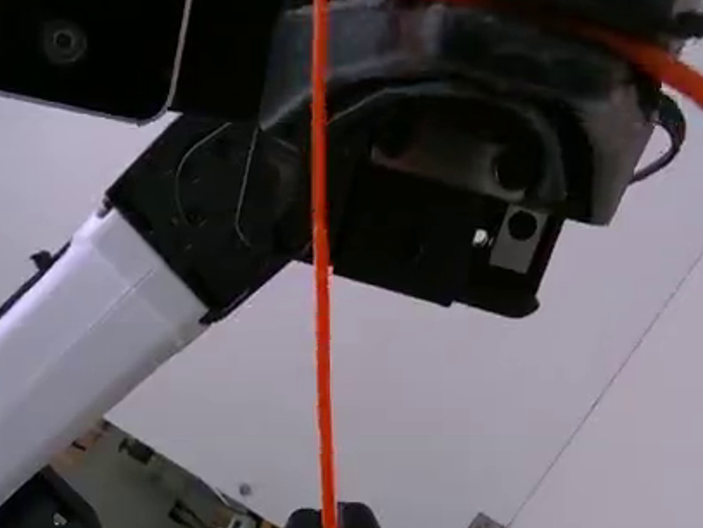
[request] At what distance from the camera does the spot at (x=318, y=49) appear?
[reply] 0.088 m.
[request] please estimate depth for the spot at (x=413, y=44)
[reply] 0.061 m.
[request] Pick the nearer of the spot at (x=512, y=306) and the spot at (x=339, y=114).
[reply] The spot at (x=339, y=114).
